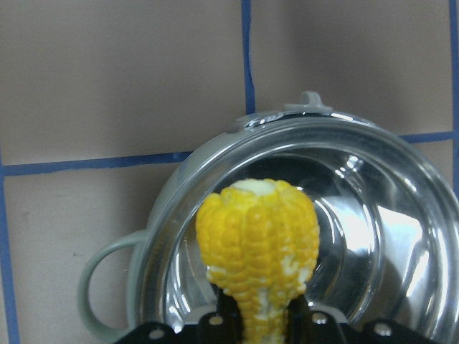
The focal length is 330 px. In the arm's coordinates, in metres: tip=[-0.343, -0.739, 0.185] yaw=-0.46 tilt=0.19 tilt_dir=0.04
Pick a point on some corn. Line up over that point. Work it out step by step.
Corn: pixel (257, 228)
Where the gripper would land: (257, 292)
Error right in the picture ≈ -0.009 m
Error up in the picture ≈ 0.038 m
Picture right, in the arm's axes = (cos(yaw), sin(yaw)) = (cos(-0.46), sin(-0.46)) = (0.896, -0.444)
Picture up, in the arm's axes = (-sin(yaw), cos(yaw)) = (0.444, 0.896)
Move = error right · picture right + error up · picture up = -0.009 · (0.896, -0.444) + 0.038 · (0.444, 0.896) = (0.009, 0.038) m
Goal = tip + move = (-0.343, -0.739) + (0.009, 0.038) = (-0.334, -0.701) m
Distance to move = √(0.009² + 0.038²) = 0.039 m
Lined up before the move (within 0.02 m)? 0.039 ≥ 0.02, so no
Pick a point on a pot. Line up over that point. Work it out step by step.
Pot: pixel (388, 214)
Where the gripper would land: (257, 292)
Error right in the picture ≈ 0.136 m
Error up in the picture ≈ 0.017 m
Picture right, in the arm's axes = (cos(yaw), sin(yaw)) = (cos(-0.46), sin(-0.46)) = (0.896, -0.444)
Picture up, in the arm's axes = (-sin(yaw), cos(yaw)) = (0.444, 0.896)
Move = error right · picture right + error up · picture up = 0.136 · (0.896, -0.444) + 0.017 · (0.444, 0.896) = (0.129, -0.045) m
Goal = tip + move = (-0.343, -0.739) + (0.129, -0.045) = (-0.214, -0.784) m
Distance to move = √(0.129² + (-0.045)²) = 0.137 m
Lined up before the move (within 0.02 m)? 0.137 ≥ 0.02, so no
